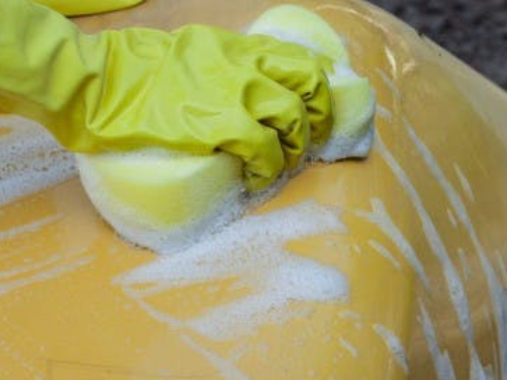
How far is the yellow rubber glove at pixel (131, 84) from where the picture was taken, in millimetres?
Around 1042 millimetres.

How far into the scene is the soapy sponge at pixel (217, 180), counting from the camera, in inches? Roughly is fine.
Around 40 inches.

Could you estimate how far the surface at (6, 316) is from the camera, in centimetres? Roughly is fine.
Around 103 centimetres.

